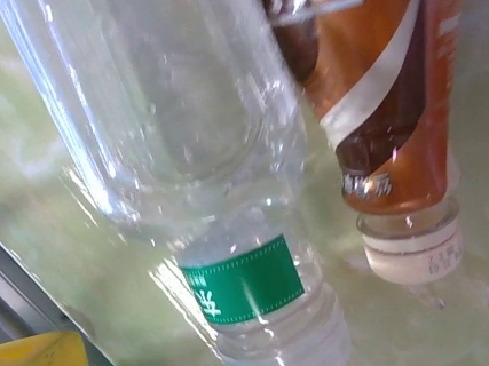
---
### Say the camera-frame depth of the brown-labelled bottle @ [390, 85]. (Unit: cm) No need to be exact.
11cm

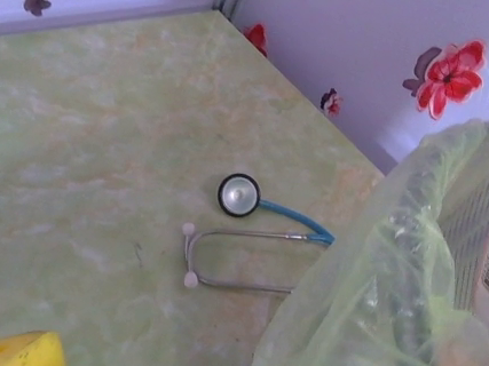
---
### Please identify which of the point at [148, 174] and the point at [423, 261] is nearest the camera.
the point at [423, 261]

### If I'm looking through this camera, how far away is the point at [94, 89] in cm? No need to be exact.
52cm

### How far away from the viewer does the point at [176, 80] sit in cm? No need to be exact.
58cm

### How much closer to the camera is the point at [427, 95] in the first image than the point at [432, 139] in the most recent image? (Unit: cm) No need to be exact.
5cm

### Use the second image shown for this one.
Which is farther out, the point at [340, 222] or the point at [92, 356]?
the point at [340, 222]

